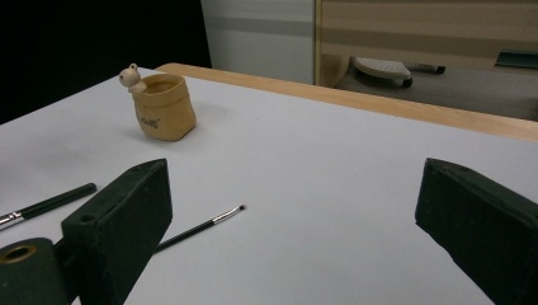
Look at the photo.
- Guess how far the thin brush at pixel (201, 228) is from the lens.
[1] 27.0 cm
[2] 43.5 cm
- [1] 27.0 cm
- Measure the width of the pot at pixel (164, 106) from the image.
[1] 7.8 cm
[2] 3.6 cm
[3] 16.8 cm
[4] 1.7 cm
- [1] 7.8 cm
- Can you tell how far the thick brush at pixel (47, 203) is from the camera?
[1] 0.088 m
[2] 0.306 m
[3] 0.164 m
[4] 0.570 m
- [2] 0.306 m
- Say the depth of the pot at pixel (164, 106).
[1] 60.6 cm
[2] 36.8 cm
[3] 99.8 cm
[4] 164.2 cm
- [2] 36.8 cm
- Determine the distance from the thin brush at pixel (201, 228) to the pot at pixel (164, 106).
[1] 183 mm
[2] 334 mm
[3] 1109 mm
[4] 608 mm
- [1] 183 mm
